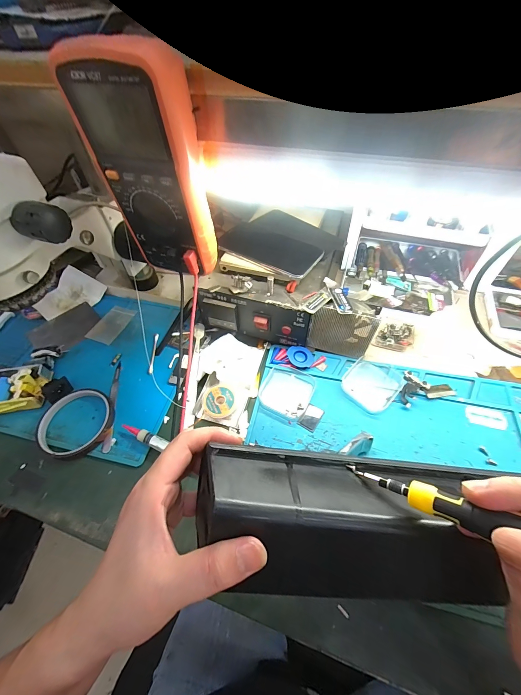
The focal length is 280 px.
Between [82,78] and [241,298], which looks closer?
[82,78]

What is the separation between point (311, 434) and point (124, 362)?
283 millimetres

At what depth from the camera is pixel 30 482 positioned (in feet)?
1.041

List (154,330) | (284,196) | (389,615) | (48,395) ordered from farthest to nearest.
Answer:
(284,196) > (154,330) > (48,395) > (389,615)

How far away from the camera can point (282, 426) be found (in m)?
0.345

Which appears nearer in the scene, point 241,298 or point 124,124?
point 124,124

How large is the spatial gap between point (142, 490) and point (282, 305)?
24.6cm

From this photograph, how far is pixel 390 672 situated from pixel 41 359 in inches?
20.18

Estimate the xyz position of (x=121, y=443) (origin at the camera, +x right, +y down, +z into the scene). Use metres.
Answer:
(-0.169, 0.116, 0.340)

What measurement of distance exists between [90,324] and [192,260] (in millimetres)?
276

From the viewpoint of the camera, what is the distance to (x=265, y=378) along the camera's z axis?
382mm

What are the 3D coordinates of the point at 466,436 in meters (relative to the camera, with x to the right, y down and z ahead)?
(0.243, 0.105, 0.330)

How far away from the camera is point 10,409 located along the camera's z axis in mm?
352

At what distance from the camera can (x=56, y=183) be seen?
0.670 m

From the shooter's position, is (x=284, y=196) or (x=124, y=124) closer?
(x=124, y=124)

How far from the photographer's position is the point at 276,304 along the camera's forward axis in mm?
353

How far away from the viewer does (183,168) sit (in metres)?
0.223

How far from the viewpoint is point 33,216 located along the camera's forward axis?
0.232m

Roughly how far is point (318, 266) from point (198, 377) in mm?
227

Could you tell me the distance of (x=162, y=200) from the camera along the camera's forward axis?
0.817 ft

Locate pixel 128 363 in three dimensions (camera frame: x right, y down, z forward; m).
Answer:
(-0.194, 0.023, 0.411)

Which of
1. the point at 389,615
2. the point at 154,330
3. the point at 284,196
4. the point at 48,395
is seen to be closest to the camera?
the point at 389,615

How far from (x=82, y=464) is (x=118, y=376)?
0.395 feet
